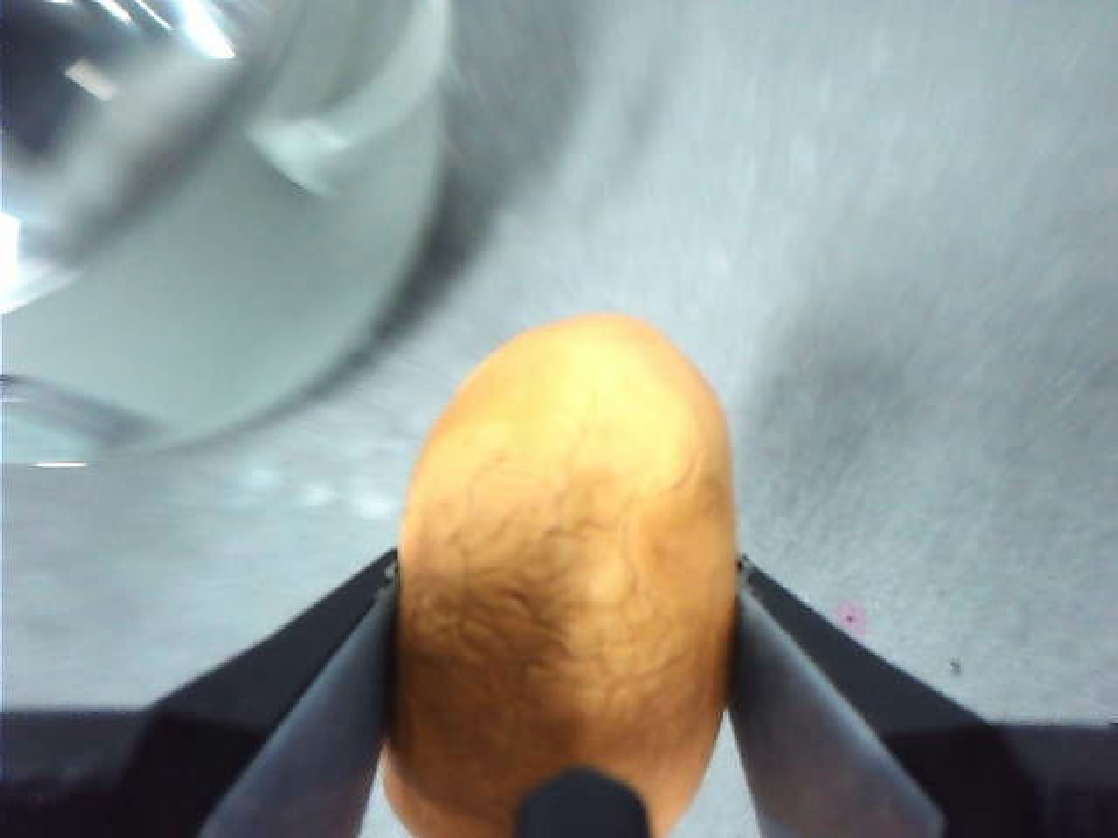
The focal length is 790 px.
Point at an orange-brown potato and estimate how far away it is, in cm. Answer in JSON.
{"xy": [568, 540], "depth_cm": 9.4}
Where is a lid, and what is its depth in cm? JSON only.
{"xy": [117, 86], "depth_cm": 18.9}
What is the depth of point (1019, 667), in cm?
26.6
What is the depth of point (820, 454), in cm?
29.0
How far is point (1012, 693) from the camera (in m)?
0.265
